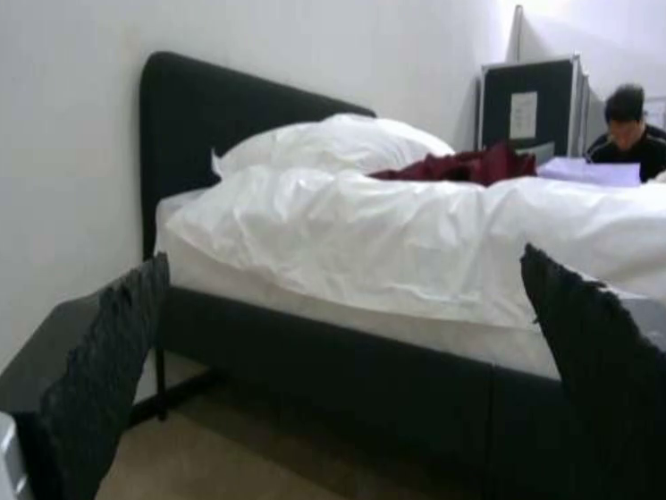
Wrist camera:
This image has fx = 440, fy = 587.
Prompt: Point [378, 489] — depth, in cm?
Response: ~100.6 centimetres.

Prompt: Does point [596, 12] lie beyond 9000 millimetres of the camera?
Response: No.

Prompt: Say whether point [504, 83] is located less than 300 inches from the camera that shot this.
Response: Yes.

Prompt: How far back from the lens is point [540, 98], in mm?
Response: ~3727 millimetres.

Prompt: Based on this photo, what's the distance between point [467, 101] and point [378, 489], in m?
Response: ~3.269 metres.

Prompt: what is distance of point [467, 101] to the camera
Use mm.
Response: ~3791 millimetres.

